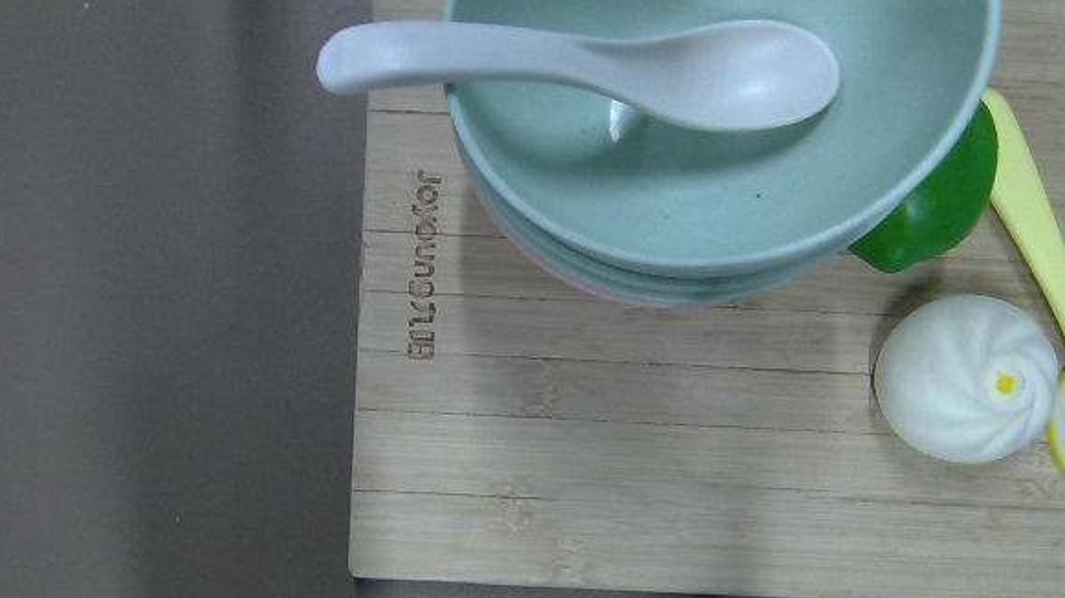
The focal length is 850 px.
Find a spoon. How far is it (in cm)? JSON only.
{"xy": [715, 88], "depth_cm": 24.9}
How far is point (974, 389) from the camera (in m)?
0.29
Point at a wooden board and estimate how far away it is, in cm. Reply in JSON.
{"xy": [625, 474], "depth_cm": 31.9}
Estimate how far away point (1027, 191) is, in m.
0.31
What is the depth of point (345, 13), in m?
0.33
